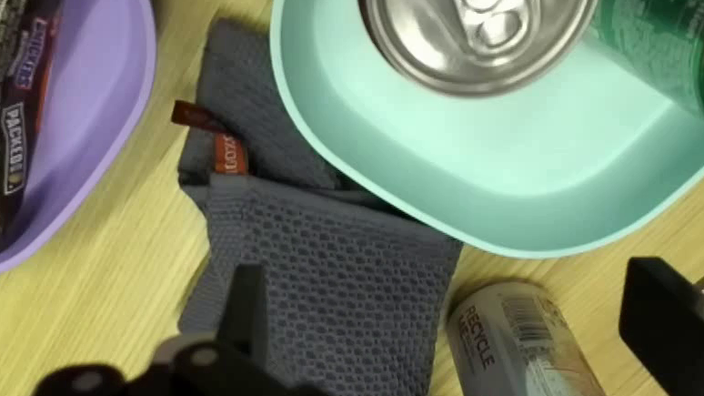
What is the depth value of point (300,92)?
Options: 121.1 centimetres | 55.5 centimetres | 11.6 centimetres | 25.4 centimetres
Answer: 25.4 centimetres
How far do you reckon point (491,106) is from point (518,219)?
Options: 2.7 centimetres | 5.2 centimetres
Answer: 5.2 centimetres
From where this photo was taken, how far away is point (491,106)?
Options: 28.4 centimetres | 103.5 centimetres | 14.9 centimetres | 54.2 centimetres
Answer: 28.4 centimetres
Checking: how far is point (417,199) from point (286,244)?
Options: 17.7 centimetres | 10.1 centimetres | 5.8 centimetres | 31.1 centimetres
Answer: 5.8 centimetres
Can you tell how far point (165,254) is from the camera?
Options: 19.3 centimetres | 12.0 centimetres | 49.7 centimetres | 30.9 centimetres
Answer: 30.9 centimetres
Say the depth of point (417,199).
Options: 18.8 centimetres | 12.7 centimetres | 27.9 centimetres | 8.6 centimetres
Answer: 27.9 centimetres
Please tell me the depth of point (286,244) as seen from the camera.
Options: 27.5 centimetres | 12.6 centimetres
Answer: 27.5 centimetres
